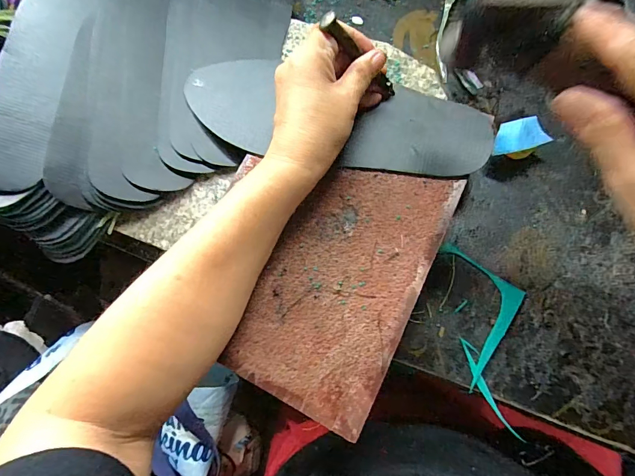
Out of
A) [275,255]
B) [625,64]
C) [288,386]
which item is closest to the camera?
[625,64]

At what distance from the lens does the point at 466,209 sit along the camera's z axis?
0.337 metres

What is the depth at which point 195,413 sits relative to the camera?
440 mm

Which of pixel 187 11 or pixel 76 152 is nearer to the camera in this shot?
pixel 76 152

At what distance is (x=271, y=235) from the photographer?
0.268 metres

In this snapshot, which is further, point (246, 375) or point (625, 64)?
point (246, 375)

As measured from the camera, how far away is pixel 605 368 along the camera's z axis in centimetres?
28.7

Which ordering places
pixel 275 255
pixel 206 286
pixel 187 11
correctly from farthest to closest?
pixel 187 11
pixel 275 255
pixel 206 286

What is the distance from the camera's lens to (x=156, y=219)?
34.1 centimetres

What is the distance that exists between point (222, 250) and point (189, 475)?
0.342 metres

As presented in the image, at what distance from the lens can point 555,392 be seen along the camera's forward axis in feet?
0.945

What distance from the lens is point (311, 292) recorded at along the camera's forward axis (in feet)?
0.944

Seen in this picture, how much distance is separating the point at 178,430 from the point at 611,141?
0.493 meters

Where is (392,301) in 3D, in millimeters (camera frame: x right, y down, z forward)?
(57, 48, 280)

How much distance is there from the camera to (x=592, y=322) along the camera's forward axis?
0.297 metres

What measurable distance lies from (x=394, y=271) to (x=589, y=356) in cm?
16.9

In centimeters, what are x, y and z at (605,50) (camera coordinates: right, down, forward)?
(13.7, -8.9, 17.6)

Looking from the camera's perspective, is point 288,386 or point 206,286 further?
point 288,386

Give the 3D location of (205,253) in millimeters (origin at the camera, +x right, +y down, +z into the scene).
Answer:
(-73, 10, 242)

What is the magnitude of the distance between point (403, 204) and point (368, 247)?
0.046 m

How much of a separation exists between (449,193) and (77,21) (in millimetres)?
368

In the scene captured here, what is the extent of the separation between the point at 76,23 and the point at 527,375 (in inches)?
19.51

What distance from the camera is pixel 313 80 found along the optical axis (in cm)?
26.2
